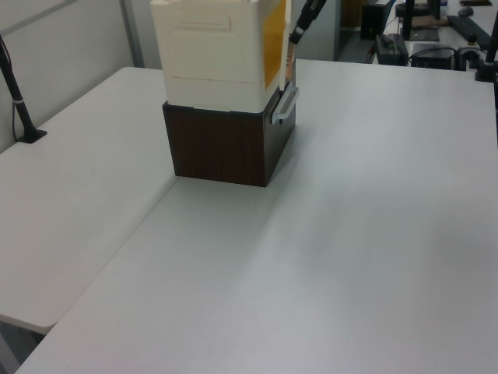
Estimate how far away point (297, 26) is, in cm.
101.5
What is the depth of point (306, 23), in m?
0.99
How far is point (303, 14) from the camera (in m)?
0.96
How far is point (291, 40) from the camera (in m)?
1.03
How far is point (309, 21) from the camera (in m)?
0.97
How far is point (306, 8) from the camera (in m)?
0.94
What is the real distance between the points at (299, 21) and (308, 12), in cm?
3.6
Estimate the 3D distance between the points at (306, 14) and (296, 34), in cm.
6.2
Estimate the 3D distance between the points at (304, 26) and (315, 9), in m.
0.05
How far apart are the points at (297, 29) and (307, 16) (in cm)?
5.4
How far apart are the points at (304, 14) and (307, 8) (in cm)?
1.8
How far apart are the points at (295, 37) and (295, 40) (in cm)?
0.8
